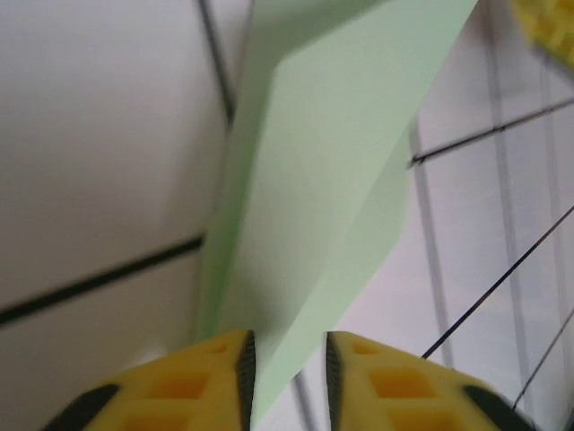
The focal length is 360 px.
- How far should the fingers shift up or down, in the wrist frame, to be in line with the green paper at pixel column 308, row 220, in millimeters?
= up: 21
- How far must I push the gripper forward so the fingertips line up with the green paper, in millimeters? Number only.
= 33
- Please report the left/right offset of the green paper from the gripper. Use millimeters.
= right: 6
